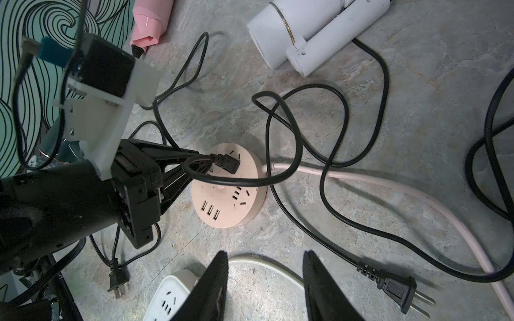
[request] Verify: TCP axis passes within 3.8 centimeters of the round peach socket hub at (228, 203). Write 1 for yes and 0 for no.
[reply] 0
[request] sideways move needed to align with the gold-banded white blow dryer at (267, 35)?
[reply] Right: 0.6 centimeters
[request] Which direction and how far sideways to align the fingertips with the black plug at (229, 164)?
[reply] Left: 4.2 centimeters
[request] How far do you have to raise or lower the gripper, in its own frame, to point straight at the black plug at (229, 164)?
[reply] Down: 2.2 centimeters
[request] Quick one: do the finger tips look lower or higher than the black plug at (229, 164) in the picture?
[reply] Lower
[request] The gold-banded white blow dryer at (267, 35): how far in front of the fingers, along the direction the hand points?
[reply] Approximately 20.6 centimeters
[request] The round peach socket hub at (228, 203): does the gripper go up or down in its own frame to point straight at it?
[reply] Down
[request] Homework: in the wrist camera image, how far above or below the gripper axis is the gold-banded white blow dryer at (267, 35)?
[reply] Up: 11.5 centimeters
